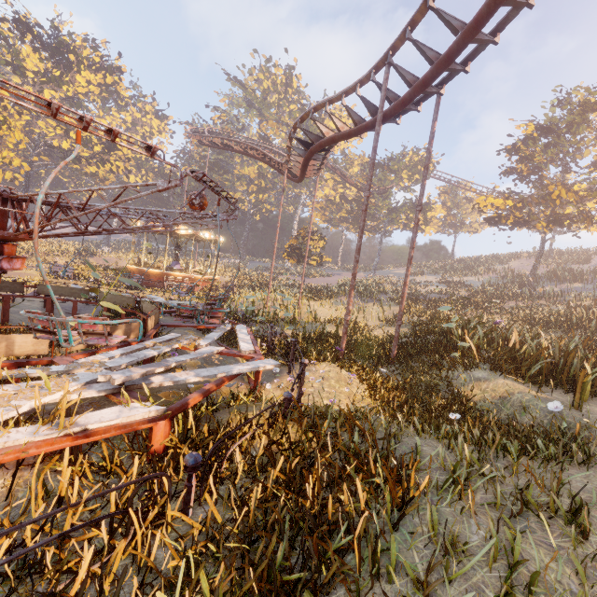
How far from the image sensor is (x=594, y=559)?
251 centimetres

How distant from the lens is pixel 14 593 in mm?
2102

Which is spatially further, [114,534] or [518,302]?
[518,302]

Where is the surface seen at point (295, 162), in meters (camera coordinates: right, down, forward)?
(-0.19, -7.84, 17.25)

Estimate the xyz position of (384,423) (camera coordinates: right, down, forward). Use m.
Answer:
(1.41, 2.04, 4.86)

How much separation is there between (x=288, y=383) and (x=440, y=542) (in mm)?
5843

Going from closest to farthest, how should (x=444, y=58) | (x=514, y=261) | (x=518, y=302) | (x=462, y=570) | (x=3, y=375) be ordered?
1. (x=462, y=570)
2. (x=3, y=375)
3. (x=444, y=58)
4. (x=518, y=302)
5. (x=514, y=261)

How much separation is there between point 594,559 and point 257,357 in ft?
17.3

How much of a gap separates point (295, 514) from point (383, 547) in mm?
767

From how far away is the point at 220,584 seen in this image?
1.89 m

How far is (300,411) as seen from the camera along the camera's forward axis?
477 cm

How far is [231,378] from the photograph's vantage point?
204 inches

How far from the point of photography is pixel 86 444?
3709mm

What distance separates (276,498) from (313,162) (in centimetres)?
1657

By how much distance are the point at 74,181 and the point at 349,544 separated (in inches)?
3029

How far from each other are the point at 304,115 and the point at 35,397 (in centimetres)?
1372

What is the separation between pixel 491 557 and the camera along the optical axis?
7.47 feet

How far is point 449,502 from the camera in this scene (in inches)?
115

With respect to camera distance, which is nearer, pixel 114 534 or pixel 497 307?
pixel 114 534

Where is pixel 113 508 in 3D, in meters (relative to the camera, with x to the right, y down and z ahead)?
(-1.61, 1.83, 2.59)

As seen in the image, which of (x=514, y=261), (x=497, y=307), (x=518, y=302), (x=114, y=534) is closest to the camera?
(x=114, y=534)

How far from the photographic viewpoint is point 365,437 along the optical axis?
13.3ft

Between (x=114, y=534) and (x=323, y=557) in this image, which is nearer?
(x=323, y=557)
